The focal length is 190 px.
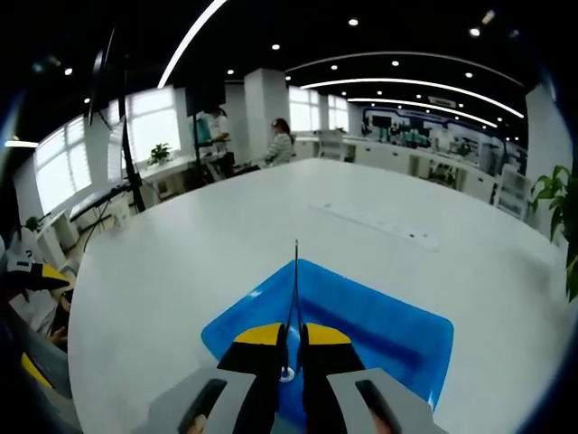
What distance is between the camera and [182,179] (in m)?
2.222

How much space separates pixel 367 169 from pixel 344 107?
616.2 centimetres

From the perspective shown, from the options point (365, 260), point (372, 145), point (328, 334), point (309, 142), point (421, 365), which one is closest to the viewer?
point (328, 334)

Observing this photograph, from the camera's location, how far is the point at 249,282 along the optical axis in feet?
0.767

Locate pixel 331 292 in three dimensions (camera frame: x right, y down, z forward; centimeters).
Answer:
(3.8, 5.6, 17.1)

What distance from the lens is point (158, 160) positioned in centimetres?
222.8

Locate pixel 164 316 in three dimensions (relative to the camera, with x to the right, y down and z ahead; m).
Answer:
(-0.153, 0.102, 0.178)

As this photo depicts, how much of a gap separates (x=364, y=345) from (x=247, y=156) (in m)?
4.863

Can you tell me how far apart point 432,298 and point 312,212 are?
291 millimetres

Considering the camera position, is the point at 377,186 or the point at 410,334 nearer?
the point at 410,334

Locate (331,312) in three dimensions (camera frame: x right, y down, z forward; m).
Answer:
(0.041, 0.080, 0.177)

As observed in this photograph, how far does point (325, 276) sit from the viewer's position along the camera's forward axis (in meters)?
0.170

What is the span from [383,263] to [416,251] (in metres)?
0.077

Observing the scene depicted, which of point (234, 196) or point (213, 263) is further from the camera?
point (234, 196)

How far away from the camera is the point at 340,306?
0.168 m

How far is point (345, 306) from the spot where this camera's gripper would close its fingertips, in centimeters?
6.2

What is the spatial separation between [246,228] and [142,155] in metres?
4.241

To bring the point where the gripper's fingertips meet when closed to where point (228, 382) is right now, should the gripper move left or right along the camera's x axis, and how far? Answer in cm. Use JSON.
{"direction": "left", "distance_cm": 2.5}

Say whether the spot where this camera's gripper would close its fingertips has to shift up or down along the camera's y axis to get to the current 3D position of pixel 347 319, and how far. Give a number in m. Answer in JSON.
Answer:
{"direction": "down", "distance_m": 0.023}

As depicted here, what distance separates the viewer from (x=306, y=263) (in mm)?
182

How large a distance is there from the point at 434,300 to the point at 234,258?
288 millimetres

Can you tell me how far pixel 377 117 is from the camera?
162.02 inches

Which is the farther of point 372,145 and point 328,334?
point 372,145

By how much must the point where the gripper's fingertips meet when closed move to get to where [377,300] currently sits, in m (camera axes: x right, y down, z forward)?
(0.068, -0.004, 0.016)

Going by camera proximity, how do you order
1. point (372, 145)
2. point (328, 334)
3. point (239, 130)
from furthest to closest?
1. point (239, 130)
2. point (372, 145)
3. point (328, 334)

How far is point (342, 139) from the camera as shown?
8.129 ft

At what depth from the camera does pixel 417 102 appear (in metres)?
3.683
